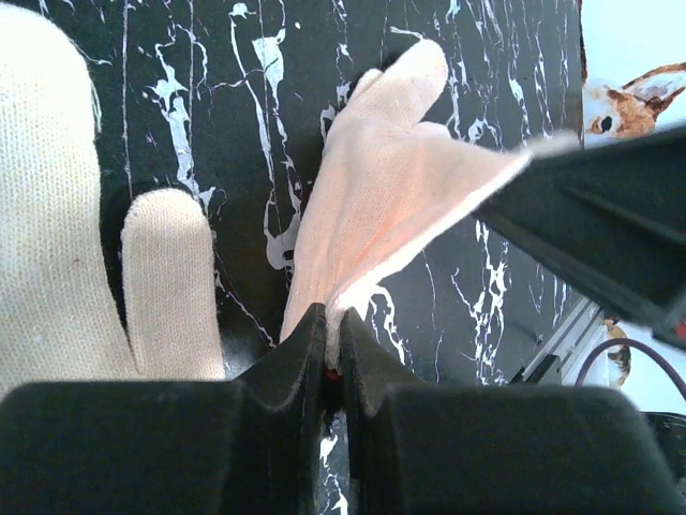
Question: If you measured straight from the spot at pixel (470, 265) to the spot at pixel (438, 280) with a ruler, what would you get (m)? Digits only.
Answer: 0.040

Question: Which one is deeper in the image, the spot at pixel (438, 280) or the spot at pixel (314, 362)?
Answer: spot at pixel (438, 280)

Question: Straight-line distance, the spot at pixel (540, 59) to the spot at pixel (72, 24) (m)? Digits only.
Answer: 0.374

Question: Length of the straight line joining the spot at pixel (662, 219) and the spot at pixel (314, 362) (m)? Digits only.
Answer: 0.119

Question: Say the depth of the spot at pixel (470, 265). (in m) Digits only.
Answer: 0.293

